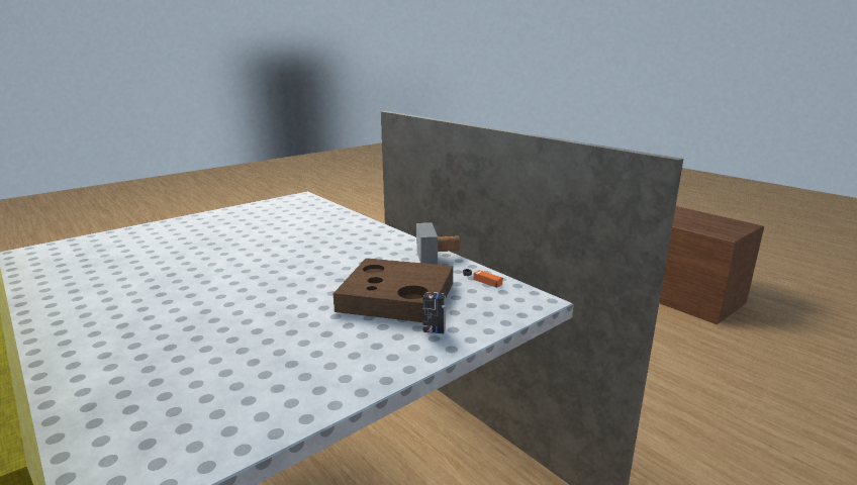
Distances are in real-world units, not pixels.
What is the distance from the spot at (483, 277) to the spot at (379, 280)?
~7.8 inches.

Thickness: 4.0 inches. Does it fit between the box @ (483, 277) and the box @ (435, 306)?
Yes.

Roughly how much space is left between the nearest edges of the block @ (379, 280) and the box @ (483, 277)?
~1.7 inches.

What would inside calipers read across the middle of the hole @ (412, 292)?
~2.1 inches.

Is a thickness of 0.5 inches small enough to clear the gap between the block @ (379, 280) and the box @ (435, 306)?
No.

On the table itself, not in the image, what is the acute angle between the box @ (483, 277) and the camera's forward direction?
~48°.

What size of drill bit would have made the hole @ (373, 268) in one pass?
~1.6 inches.

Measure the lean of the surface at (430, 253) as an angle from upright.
~0°.

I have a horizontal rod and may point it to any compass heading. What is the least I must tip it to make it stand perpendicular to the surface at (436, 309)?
~0°.

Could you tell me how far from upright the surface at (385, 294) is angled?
~88°.

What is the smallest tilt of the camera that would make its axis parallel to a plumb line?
~69°.

